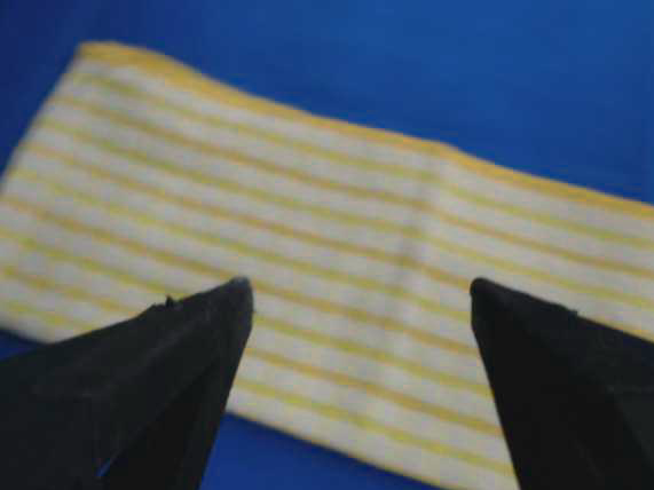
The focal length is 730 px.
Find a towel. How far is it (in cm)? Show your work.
Pixel: (379, 286)
Edge pixels: (315, 442), (408, 137)
Apparent span = √((408 − 315)² + (442 − 137)²) = 319 px
Physical span ≈ 13.4 cm
Depth = focal length × physical span ÷ apparent span = 730 × 13.4 ÷ 319 = 30.7 cm
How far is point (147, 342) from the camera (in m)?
0.104
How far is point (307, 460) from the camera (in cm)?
26.4
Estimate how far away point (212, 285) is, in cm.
28.6
